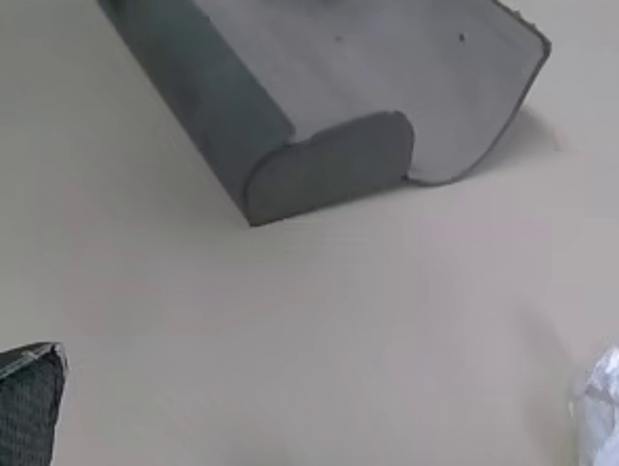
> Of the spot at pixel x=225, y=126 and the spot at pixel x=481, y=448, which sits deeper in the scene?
The spot at pixel x=225, y=126
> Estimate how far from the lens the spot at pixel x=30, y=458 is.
Approximately 8.6 cm
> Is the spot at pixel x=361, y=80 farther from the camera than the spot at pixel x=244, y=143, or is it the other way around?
The spot at pixel x=361, y=80
